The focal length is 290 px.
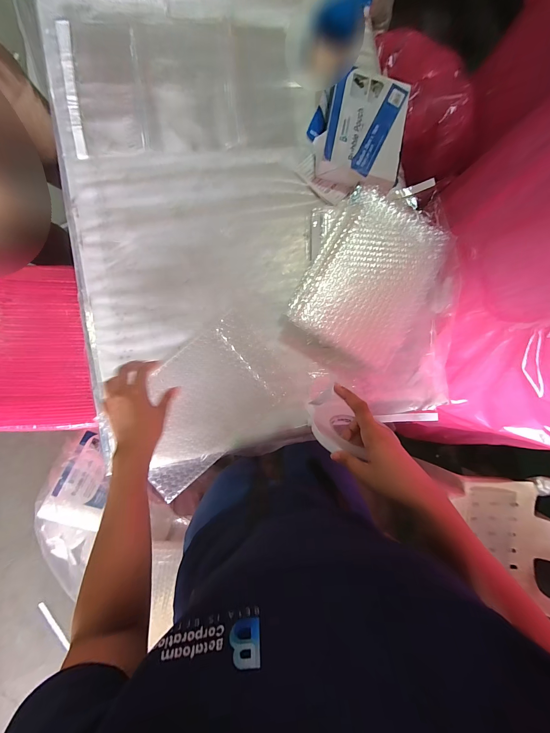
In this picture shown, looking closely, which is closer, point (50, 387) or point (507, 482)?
point (50, 387)

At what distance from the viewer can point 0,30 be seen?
45.03 inches

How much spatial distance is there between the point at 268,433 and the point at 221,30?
0.803 meters

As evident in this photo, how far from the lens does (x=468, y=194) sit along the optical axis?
51.4 cm

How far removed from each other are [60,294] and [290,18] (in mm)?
740

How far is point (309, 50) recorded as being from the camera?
1.945 feet

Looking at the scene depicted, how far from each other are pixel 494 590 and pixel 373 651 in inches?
5.28

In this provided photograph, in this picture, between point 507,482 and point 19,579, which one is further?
point 19,579

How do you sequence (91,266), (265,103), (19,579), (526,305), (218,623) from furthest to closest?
(19,579)
(265,103)
(91,266)
(526,305)
(218,623)

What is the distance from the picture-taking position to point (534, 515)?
1.006m

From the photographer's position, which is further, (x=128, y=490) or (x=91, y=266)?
(x=91, y=266)

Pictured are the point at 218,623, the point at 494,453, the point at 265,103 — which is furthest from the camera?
the point at 494,453

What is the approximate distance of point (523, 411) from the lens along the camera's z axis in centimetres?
53.7

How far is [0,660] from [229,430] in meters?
1.459

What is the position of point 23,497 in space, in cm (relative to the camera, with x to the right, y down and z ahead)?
(-97.2, 50.9, 113.4)

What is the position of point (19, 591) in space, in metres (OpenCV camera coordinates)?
(-0.979, 0.863, 1.123)

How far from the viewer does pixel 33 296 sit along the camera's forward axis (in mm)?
622

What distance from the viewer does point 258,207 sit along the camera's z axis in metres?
0.561

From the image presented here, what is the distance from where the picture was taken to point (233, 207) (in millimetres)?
553

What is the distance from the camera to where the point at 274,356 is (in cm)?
53.6

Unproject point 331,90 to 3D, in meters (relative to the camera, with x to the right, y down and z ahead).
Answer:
(0.111, -0.542, 0.574)

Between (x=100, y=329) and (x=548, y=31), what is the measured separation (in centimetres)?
122.4

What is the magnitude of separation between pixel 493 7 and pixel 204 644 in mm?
2345
